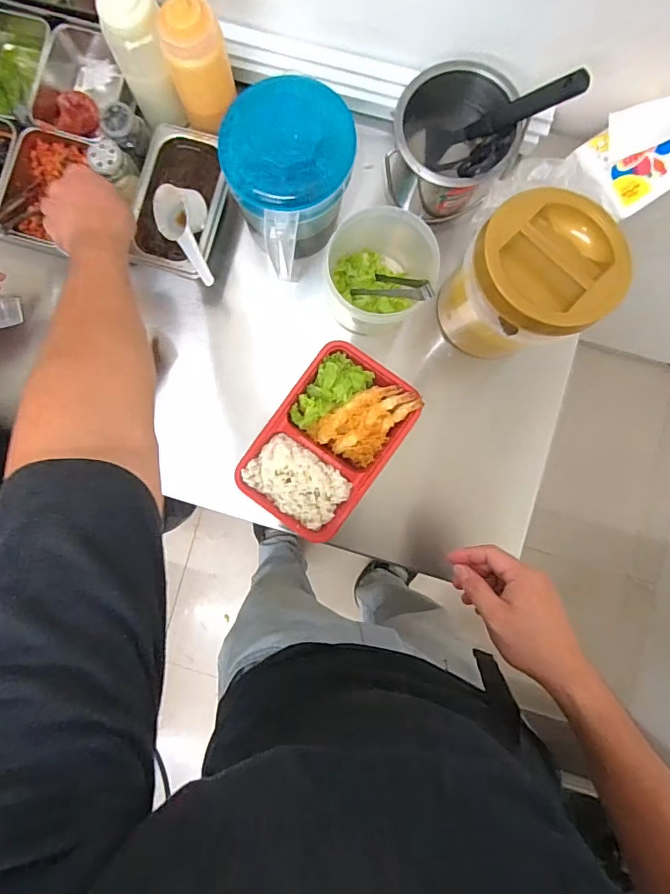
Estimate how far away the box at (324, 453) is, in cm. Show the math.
Opposite edges: (382, 366), (272, 515)
Actual size: about 22.6 cm
Apparent size = sqrt((382 - 272)^2 + (515 - 366)^2) = 185 px
Focal length: about 490 px
Depth = focal length * actual size / apparent size = 490 * 22.6 / 185 = 59.9 cm
